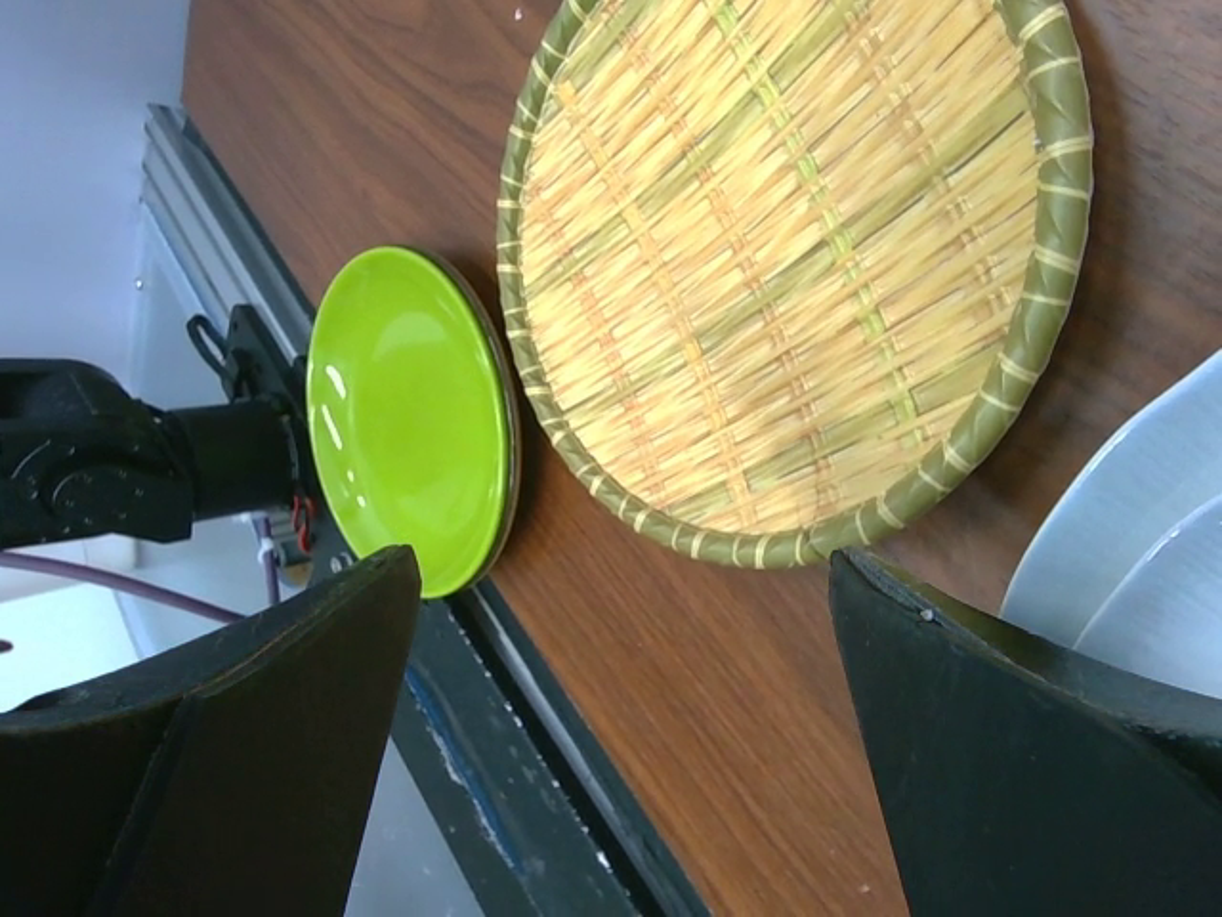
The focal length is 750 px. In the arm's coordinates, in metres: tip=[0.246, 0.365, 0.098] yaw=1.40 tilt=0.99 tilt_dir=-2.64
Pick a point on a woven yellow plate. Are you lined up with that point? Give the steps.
Woven yellow plate: at (791, 224)
Spot straight below the gripper: (800, 508)
Gap right in the image ≈ -0.010 m
Gap up in the image ≈ 0.073 m
Image right, in the arm's axes = (cos(yaw), sin(yaw)) = (cos(1.40), sin(1.40)) = (0.170, 0.985)
Image up, in the arm's axes = (-sin(yaw), cos(yaw)) = (-0.985, 0.170)
Move = gap right × image right + gap up × image up = -0.010 × (0.170, 0.985) + 0.073 × (-0.985, 0.170) = (-0.074, 0.003) m
New position = tip + move = (0.246, 0.365) + (-0.074, 0.003) = (0.172, 0.368) m
Distance to move = √((-0.074)² + 0.003²) = 0.074 m
Lined up (within 0.02 m)? 0.074 ≥ 0.02, so no
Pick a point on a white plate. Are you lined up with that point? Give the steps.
White plate: at (1156, 469)
Spot straight below the gripper: (800, 508)
Gap right in the image ≈ 0.079 m
Gap up in the image ≈ 0.023 m
Image right, in the arm's axes = (cos(yaw), sin(yaw)) = (cos(1.40), sin(1.40)) = (0.170, 0.985)
Image up, in the arm's axes = (-sin(yaw), cos(yaw)) = (-0.985, 0.170)
Move = gap right × image right + gap up × image up = 0.079 × (0.170, 0.985) + 0.023 × (-0.985, 0.170) = (-0.009, 0.082) m
New position = tip + move = (0.246, 0.365) + (-0.009, 0.082) = (0.237, 0.447) m
Distance to move = √((-0.009)² + 0.082²) = 0.082 m
Lined up (within 0.02 m)? 0.082 ≥ 0.02, so no
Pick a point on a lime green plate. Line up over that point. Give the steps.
Lime green plate: at (413, 415)
Spot straight below the gripper: (800, 508)
Gap right in the image ≈ -0.206 m
Gap up in the image ≈ 0.011 m
Image right, in the arm's axes = (cos(yaw), sin(yaw)) = (cos(1.40), sin(1.40)) = (0.170, 0.985)
Image up, in the arm's axes = (-sin(yaw), cos(yaw)) = (-0.985, 0.170)
Move = gap right × image right + gap up × image up = -0.206 × (0.170, 0.985) + 0.011 × (-0.985, 0.170) = (-0.046, -0.201) m
New position = tip + move = (0.246, 0.365) + (-0.046, -0.201) = (0.200, 0.164) m
Distance to move = √((-0.046)² + (-0.201)²) = 0.206 m
Lined up before moving (within 0.02 m)? 0.206 ≥ 0.02, so no
